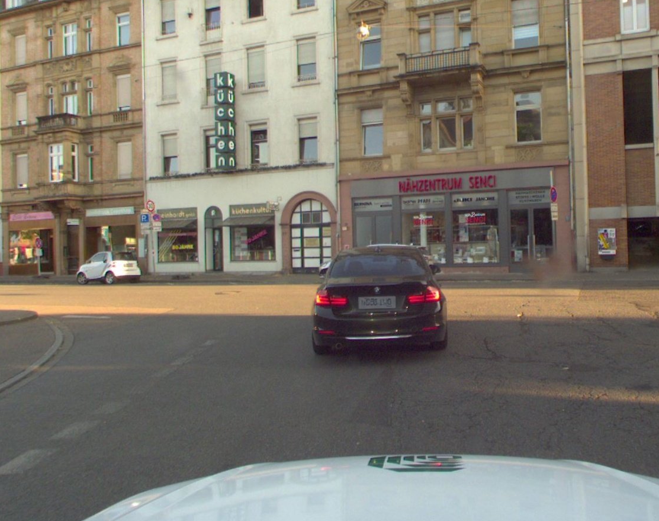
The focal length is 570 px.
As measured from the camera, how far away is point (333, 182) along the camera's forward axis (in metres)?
27.5

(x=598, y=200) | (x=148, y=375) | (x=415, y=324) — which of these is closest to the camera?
(x=415, y=324)

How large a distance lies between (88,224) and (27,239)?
7509 mm

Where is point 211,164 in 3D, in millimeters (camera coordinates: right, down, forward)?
(-6047, -5054, 31565)

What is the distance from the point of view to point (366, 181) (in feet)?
87.2

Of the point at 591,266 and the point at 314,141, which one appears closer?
the point at 591,266

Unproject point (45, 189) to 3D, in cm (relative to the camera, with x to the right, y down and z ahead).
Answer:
(-1579, -403, 3503)

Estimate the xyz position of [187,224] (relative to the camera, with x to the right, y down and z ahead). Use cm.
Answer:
(-711, -189, 3086)

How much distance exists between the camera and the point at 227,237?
99.8 ft

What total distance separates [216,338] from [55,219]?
29.9 meters

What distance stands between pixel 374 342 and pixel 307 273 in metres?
21.8

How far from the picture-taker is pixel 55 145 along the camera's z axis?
3481 cm

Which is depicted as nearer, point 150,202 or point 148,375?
point 148,375

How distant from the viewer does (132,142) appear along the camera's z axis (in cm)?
3318

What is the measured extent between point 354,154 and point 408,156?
8.84 feet

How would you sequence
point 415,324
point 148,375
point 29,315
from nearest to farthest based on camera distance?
point 415,324 → point 148,375 → point 29,315

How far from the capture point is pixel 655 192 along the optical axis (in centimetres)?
2103

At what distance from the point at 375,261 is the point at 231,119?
77.4 feet

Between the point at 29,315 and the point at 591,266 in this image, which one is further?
the point at 591,266

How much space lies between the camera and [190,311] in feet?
46.8

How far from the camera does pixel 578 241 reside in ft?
73.1

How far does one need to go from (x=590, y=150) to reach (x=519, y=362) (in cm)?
1824

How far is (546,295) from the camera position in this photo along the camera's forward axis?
1317cm
